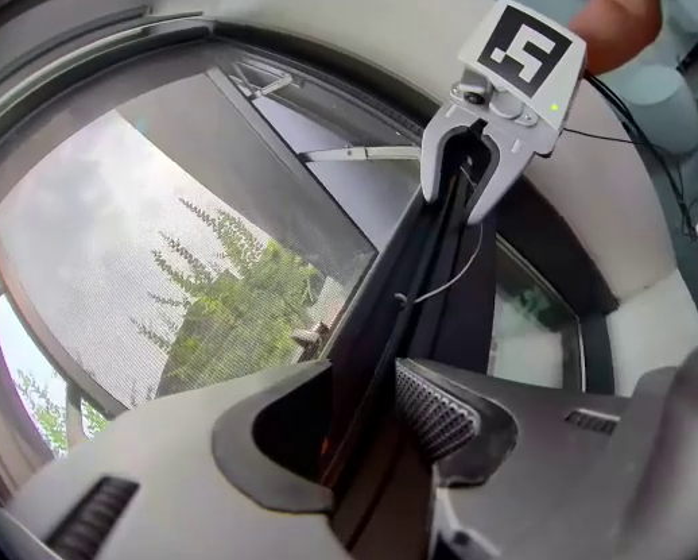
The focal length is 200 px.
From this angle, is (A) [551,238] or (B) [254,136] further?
(B) [254,136]

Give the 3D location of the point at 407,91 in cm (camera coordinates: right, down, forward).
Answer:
(10.1, -34.7, 27.3)

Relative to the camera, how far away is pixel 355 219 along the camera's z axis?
574mm

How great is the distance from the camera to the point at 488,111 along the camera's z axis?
4.31 inches

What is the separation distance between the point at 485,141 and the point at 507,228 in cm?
37.9

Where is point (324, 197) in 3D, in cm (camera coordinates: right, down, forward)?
(-7.0, -22.0, 52.1)

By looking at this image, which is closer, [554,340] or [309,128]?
[309,128]

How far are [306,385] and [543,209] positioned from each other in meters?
0.555

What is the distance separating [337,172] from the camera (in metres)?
0.480

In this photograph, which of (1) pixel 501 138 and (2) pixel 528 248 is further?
(2) pixel 528 248

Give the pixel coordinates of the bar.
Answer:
(408, 277)

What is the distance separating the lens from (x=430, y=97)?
27.2 cm

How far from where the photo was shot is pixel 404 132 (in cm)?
30.1

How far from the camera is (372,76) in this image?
275mm

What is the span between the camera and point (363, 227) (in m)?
0.585

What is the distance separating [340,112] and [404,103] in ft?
0.476

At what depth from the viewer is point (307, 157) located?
47.2 cm

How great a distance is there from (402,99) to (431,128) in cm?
22.8
